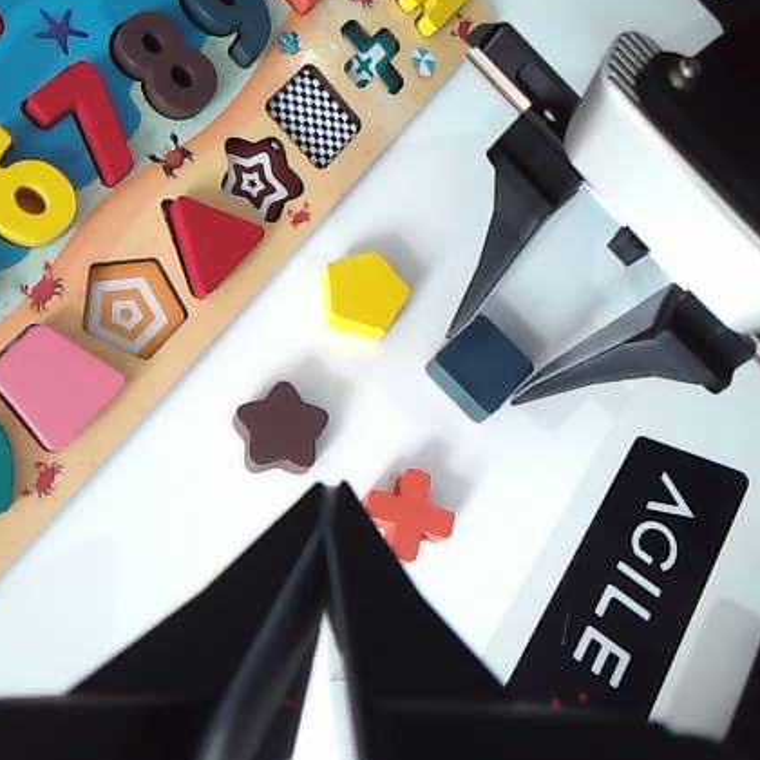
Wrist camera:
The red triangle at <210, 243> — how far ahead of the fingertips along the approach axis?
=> The red triangle at <210, 243> is 17.2 cm ahead.
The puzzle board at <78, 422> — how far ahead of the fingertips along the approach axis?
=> The puzzle board at <78, 422> is 11.5 cm ahead.
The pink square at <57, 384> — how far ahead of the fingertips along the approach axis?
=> The pink square at <57, 384> is 11.9 cm ahead.
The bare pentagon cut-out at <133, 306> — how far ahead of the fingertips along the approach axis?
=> The bare pentagon cut-out at <133, 306> is 15.4 cm ahead.
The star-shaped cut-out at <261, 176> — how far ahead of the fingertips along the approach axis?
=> The star-shaped cut-out at <261, 176> is 20.8 cm ahead.
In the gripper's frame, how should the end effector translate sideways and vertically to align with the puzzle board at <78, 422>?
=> To line the gripper up with the puzzle board at <78, 422> in its own frame, it should move 9.5 cm left and 5.1 cm down.
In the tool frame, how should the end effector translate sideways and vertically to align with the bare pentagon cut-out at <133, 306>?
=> Aligning the claw with the bare pentagon cut-out at <133, 306> in the end effector's frame takes 8.6 cm left and 2.6 cm down.
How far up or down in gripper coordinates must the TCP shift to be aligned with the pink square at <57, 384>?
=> The TCP, moving up or down in gripper coordinates to center on the pink square at <57, 384>, needs to go 3.9 cm down.
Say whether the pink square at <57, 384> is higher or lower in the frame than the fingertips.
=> The pink square at <57, 384> is higher in the frame.
